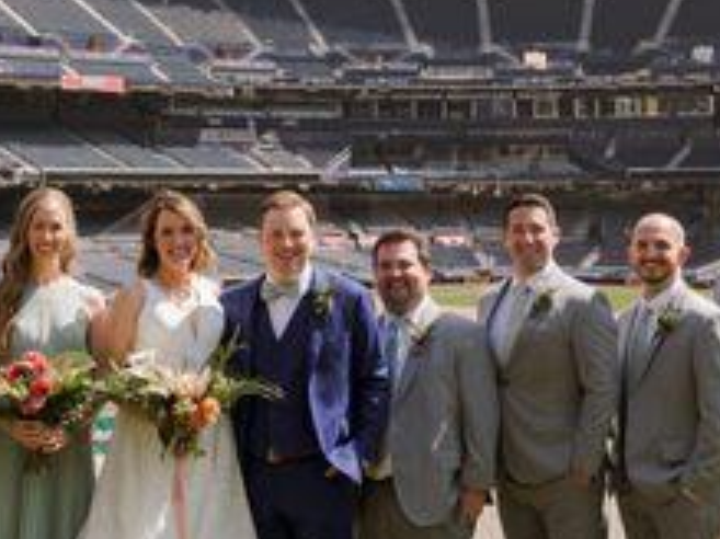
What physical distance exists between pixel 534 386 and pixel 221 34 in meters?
72.2

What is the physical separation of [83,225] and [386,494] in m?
57.3

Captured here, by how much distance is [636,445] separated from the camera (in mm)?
7629

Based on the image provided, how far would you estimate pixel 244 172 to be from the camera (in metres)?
70.0

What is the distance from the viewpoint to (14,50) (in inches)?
2576

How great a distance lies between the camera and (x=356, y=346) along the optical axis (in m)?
7.45

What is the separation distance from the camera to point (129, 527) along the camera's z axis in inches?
278

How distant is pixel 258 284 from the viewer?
294 inches

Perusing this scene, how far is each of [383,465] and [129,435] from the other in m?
1.21

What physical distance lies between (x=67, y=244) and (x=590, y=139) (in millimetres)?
71666

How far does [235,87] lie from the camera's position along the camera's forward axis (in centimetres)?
7230

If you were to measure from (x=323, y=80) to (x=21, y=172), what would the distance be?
2001 cm

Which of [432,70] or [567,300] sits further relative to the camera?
[432,70]

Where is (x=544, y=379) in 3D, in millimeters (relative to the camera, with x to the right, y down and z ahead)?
(837, 503, 7628)

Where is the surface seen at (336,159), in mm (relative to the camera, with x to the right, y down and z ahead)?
(-1086, -5140, 75112)

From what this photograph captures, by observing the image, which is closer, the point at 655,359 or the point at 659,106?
the point at 655,359

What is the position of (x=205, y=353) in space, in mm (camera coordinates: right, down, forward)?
(-691, 375, 7178)

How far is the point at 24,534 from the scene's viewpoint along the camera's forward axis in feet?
23.6

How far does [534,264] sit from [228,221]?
61.2m

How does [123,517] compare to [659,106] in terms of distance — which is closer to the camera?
[123,517]

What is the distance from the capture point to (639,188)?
74876mm
